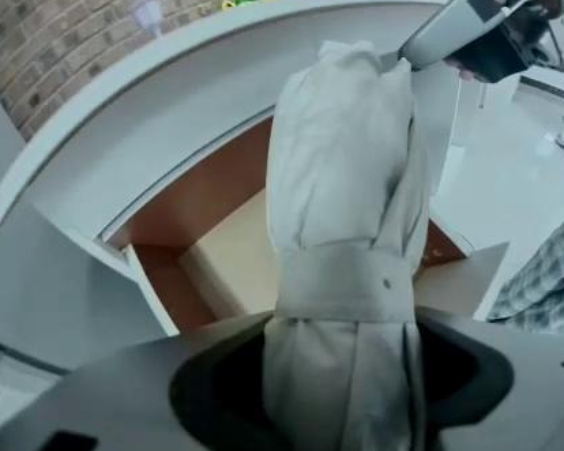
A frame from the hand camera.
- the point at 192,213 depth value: 0.27 meters.
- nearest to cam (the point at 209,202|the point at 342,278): The point at 342,278.
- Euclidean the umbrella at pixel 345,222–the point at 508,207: 1.05 meters.
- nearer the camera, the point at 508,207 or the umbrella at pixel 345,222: The umbrella at pixel 345,222.
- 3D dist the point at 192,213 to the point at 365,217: 0.24 meters.
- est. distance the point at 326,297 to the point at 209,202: 0.23 meters.
